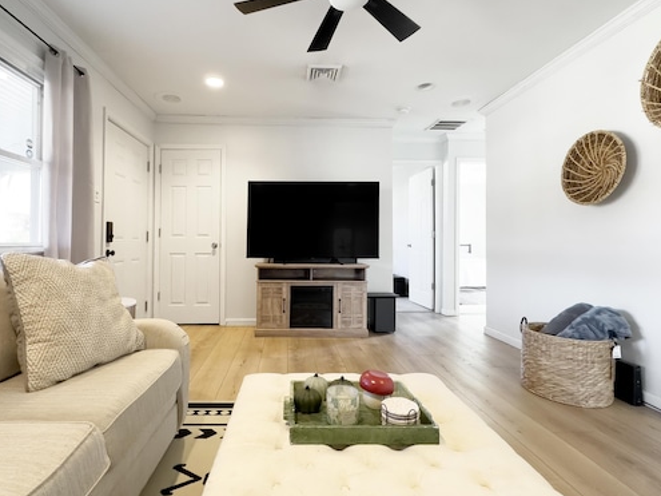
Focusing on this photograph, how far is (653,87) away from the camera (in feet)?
6.91

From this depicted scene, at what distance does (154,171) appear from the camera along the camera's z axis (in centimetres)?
378

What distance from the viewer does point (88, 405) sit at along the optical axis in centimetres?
94

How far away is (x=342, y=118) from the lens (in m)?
4.01

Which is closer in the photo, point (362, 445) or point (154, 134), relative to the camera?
point (362, 445)

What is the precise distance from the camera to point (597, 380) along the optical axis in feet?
6.90

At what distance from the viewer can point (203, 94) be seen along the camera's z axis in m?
3.29

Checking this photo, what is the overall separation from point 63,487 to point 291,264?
9.83 ft

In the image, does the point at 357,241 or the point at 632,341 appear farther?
the point at 357,241

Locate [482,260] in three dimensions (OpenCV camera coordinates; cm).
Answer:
(331, 27, 782)

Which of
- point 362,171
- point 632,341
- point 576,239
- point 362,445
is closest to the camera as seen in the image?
point 362,445

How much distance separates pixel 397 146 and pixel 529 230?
2.39 m

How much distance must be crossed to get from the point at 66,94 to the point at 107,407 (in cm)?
221

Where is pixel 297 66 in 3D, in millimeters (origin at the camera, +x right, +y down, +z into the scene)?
(-290, -1503, 2829)

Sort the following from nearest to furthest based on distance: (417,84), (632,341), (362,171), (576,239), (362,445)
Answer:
(362,445)
(632,341)
(576,239)
(417,84)
(362,171)

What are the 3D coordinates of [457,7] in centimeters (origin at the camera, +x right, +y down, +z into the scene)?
(78, -150, 220)

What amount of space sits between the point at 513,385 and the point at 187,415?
2.08 metres

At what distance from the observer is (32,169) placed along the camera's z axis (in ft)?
7.02

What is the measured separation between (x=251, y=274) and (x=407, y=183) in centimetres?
368

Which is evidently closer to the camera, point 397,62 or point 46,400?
point 46,400

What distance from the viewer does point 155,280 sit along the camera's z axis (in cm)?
377

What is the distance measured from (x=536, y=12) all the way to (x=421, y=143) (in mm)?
2704

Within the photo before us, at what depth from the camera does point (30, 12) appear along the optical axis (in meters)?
1.98
